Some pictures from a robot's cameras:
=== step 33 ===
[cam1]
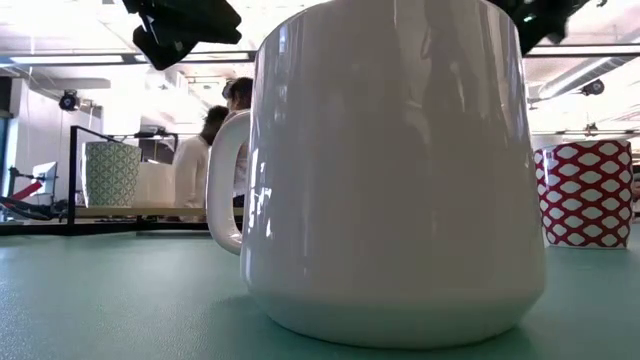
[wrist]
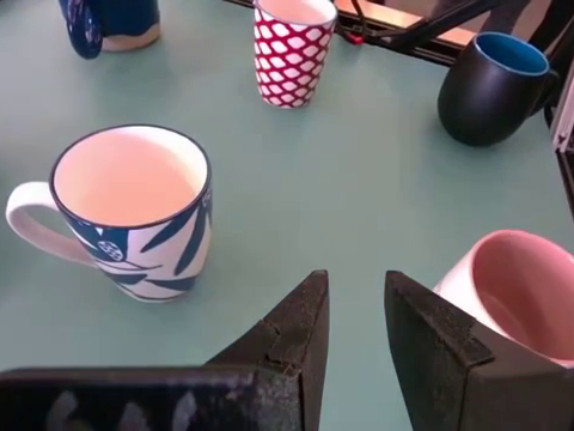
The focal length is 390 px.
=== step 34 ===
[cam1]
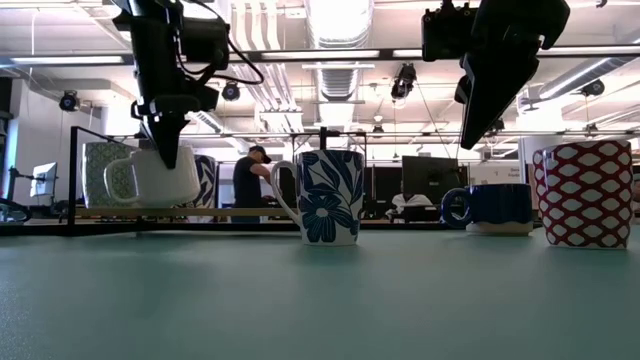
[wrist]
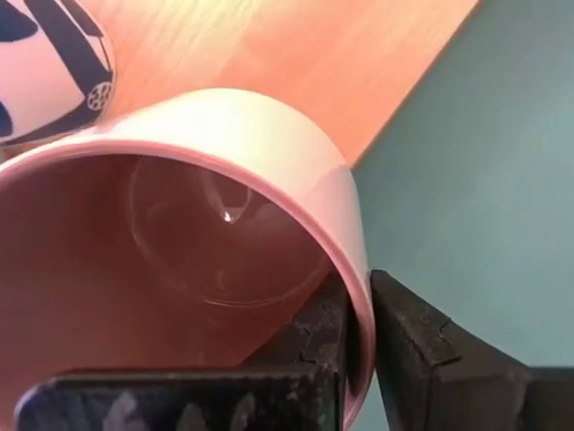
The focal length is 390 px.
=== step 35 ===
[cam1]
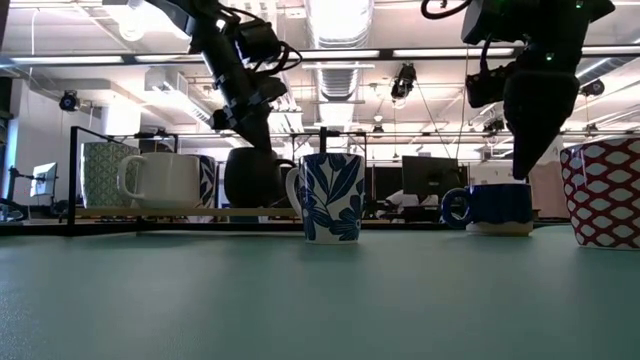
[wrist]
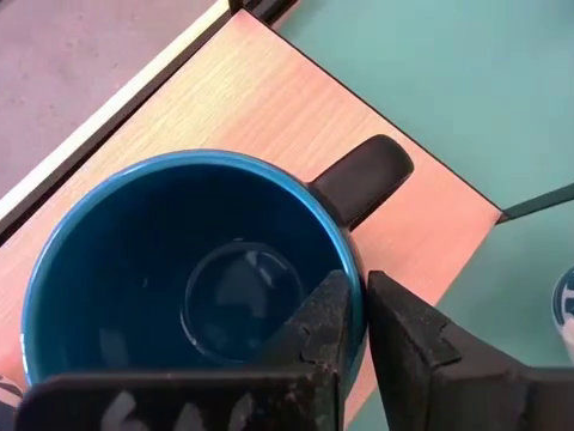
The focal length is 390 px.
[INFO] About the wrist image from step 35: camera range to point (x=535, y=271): 9.6 inches
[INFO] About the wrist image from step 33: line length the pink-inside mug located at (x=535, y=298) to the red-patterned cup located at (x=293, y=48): 12.4 inches
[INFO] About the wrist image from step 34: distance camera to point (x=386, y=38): 6.1 inches
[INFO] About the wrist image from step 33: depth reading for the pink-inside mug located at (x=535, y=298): 11.0 inches
